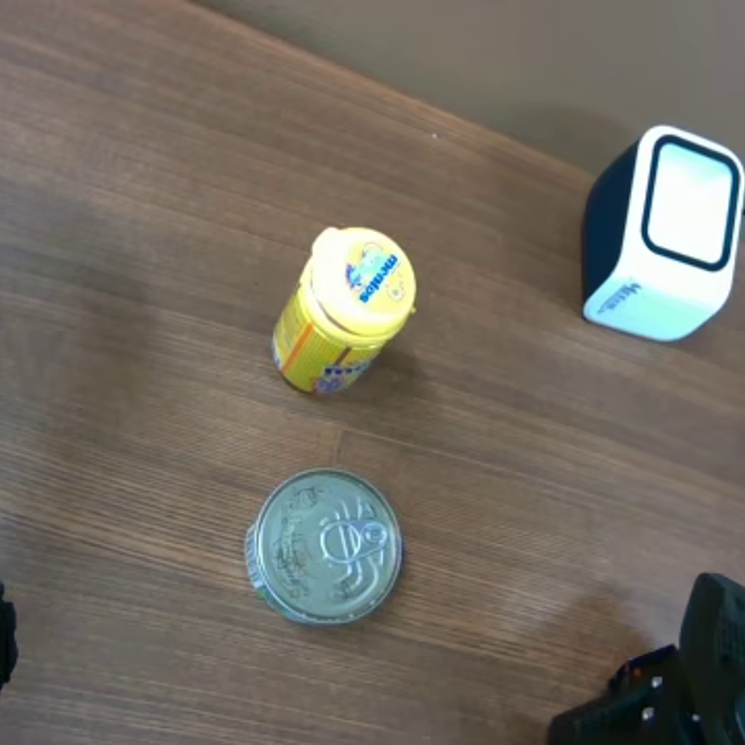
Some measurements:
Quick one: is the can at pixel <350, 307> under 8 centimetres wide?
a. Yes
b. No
a
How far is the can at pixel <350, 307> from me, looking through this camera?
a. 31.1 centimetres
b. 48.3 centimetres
a
